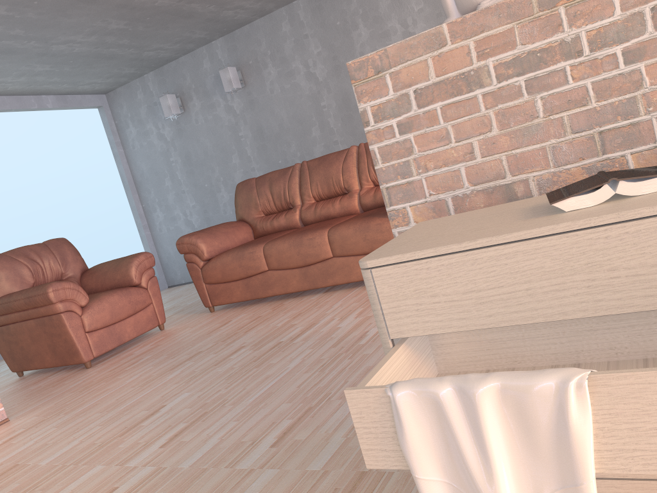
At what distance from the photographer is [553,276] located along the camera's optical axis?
93cm

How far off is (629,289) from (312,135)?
5003 millimetres

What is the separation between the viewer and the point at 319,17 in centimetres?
537

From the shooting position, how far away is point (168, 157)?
6644mm

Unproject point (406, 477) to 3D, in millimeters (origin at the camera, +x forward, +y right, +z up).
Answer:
(1450, 199, -588)

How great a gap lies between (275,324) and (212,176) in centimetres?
330

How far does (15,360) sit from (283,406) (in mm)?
2859

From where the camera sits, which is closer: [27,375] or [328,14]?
[27,375]

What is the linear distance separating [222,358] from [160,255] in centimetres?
431

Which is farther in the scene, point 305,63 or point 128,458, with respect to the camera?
point 305,63

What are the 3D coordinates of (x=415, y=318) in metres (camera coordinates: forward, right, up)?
(1.07, 0.16, -0.13)

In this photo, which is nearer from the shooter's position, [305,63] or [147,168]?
[305,63]

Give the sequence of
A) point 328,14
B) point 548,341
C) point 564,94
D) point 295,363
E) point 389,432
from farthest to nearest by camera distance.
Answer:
point 328,14 → point 295,363 → point 564,94 → point 548,341 → point 389,432

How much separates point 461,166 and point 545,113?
0.23m

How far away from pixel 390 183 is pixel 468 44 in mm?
389

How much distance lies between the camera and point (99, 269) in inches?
177

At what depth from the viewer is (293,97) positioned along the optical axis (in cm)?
570

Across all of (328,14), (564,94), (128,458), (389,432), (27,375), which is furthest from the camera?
(328,14)

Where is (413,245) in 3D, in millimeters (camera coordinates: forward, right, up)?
(1106, 165, 2)

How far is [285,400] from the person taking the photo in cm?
222

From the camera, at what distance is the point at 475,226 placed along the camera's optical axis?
1.11m

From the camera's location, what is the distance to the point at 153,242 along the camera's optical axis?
23.3 feet

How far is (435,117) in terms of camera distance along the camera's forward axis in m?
1.42
